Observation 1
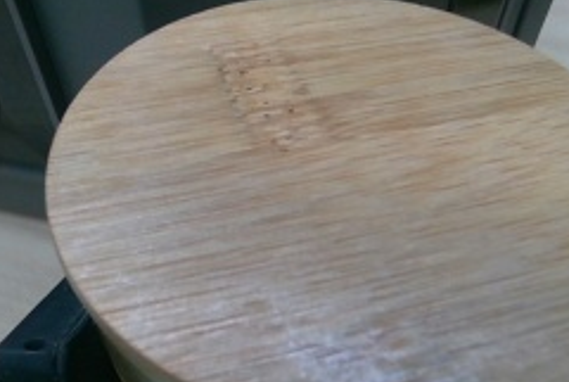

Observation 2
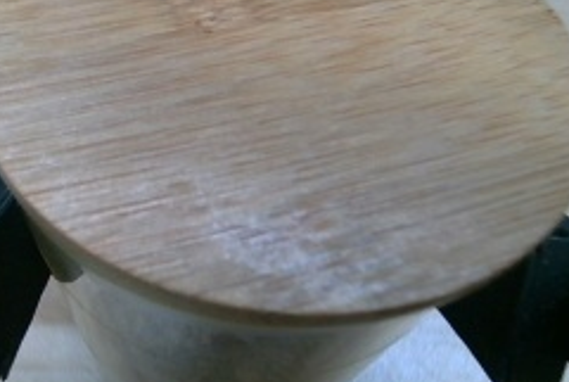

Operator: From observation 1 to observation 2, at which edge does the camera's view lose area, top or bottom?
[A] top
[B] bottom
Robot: A
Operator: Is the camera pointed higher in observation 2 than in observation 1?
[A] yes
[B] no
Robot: B
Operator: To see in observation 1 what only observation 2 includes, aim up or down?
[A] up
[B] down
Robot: B
